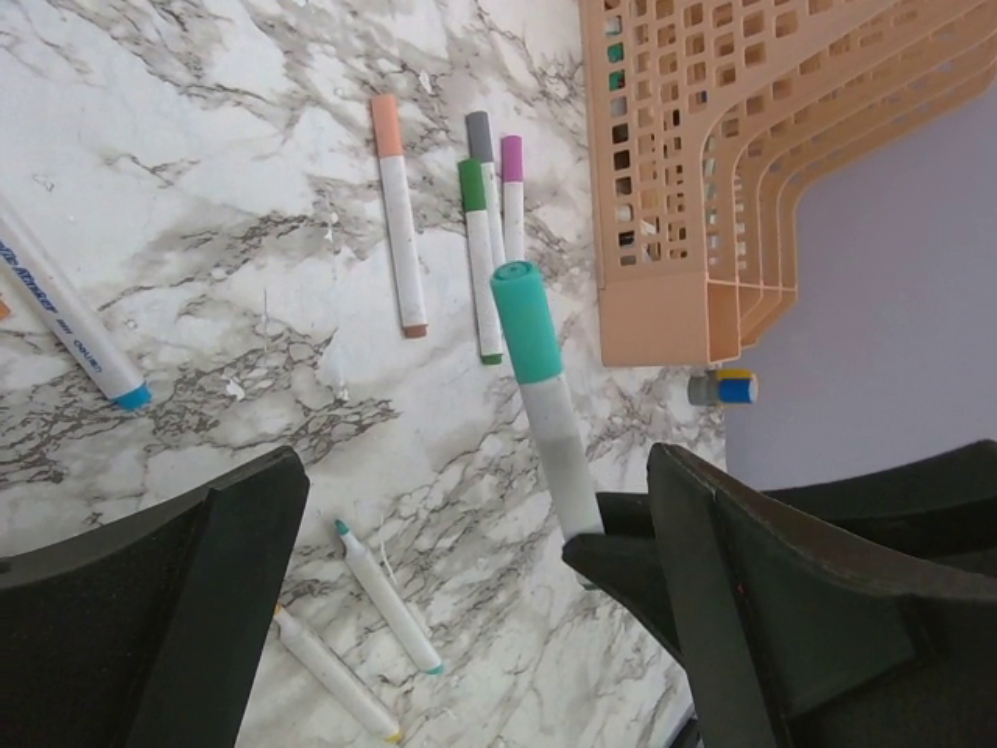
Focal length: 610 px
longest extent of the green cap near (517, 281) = 31 mm
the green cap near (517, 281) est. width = 12 mm
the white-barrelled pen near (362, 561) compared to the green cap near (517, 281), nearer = the green cap
